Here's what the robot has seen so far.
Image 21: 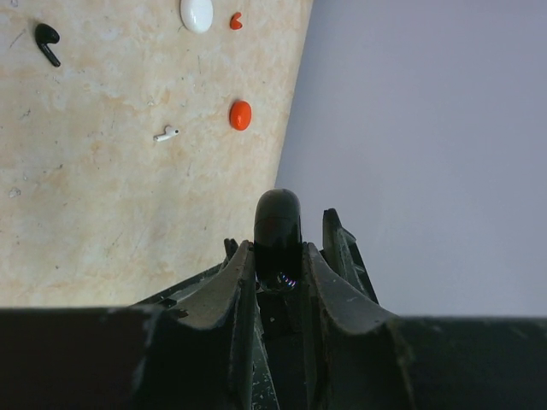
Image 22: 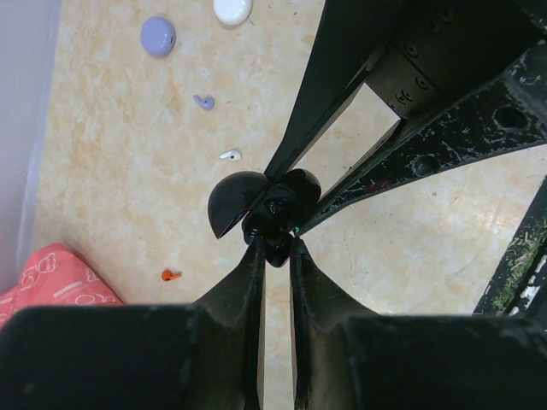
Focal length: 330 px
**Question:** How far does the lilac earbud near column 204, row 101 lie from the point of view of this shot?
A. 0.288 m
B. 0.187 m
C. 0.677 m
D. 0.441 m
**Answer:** D

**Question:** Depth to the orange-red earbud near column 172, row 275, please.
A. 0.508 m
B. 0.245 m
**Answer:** A

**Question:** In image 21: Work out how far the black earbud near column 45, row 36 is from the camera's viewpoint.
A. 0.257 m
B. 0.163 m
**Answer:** A

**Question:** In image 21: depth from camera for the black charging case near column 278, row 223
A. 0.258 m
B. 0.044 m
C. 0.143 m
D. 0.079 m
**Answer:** C

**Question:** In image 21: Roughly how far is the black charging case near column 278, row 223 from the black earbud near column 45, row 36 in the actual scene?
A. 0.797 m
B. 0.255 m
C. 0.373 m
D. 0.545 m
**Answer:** B

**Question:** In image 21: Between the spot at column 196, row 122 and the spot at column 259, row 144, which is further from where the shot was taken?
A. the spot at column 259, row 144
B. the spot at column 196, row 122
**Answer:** A

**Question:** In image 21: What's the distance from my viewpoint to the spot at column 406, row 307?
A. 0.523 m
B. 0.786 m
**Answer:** B

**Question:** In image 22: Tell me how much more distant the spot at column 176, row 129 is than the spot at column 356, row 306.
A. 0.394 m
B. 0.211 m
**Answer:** A

